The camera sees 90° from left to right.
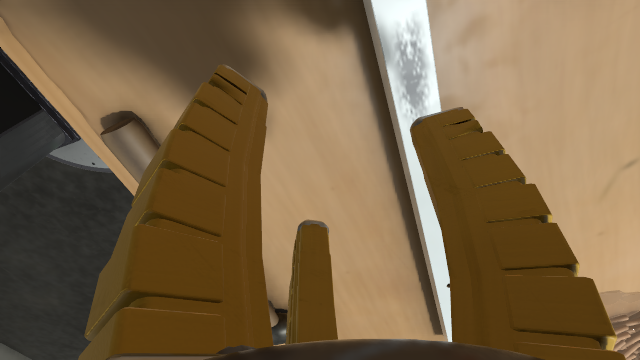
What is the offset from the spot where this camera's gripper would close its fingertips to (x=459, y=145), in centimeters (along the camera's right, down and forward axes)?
(4.0, -0.5, -3.3)

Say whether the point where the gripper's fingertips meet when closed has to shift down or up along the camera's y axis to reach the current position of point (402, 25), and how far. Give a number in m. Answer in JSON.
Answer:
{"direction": "up", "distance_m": 0.069}

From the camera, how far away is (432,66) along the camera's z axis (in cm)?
16.8

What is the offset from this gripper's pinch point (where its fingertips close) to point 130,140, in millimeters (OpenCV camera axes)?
(-130, -20, 78)

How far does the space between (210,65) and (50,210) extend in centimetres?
152.9

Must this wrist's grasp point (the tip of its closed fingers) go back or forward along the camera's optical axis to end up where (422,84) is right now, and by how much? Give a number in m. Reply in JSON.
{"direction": "forward", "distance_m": 0.037}

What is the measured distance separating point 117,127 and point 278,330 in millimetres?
255

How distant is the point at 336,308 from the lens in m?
0.366

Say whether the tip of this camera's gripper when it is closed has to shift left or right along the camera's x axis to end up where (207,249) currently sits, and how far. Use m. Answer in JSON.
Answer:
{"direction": "left", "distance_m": 0.024}

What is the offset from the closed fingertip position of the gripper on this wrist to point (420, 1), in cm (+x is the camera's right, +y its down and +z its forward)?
(4.3, -7.7, 1.5)

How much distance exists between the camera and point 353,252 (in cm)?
31.1

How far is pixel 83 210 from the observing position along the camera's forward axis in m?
1.316

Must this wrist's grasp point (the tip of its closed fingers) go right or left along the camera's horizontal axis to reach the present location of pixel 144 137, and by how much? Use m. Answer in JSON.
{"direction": "left", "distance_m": 0.124}

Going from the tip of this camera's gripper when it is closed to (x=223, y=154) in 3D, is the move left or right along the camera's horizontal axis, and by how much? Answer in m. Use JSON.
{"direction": "left", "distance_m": 0.027}

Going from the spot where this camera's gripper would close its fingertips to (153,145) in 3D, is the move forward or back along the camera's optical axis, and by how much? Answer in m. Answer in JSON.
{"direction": "forward", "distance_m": 0.090}

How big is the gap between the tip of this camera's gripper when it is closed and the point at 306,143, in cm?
10.7

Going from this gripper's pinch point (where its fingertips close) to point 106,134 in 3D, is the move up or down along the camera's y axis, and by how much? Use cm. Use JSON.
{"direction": "up", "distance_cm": 2.4}

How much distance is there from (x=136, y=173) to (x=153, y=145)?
0.93 inches

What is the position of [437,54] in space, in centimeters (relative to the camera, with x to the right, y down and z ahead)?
(7.4, -7.9, 20.3)

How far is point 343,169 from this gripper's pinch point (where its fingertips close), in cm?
11.9
